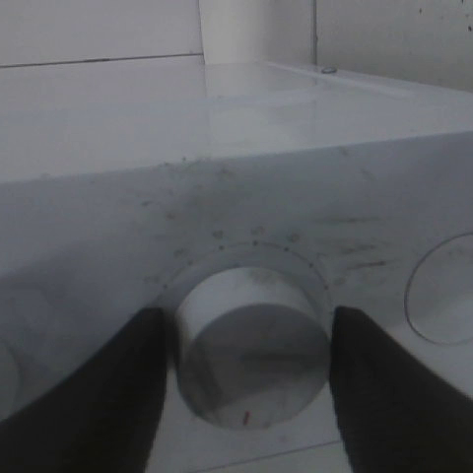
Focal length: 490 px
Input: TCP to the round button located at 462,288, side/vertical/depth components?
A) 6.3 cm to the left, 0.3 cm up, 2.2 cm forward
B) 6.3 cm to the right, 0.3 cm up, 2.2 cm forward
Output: B
